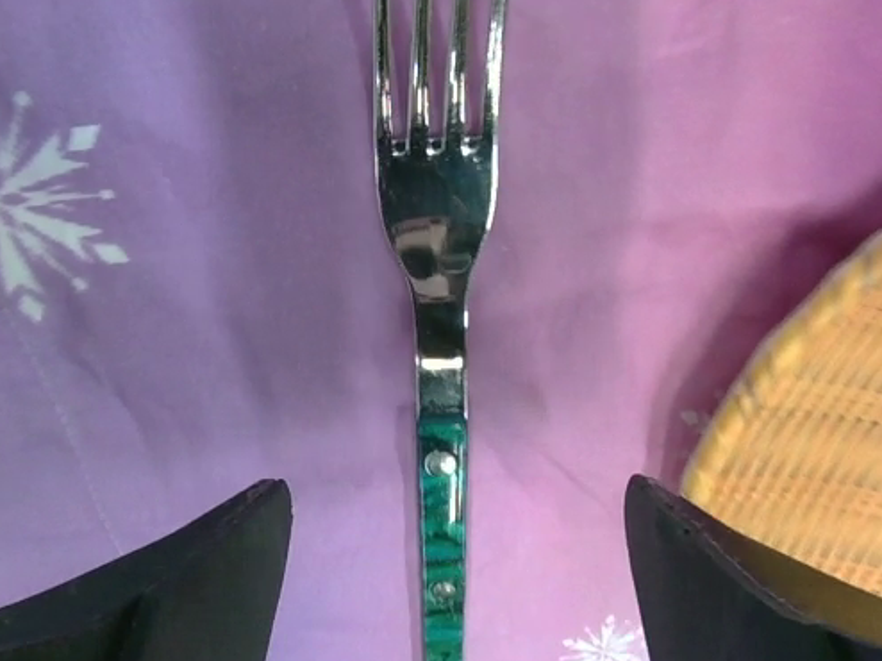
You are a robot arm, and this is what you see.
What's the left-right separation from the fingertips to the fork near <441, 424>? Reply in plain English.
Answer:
0.3 cm to the left to line up with the fork near <441, 424>.
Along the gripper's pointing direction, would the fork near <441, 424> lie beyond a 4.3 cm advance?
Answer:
no
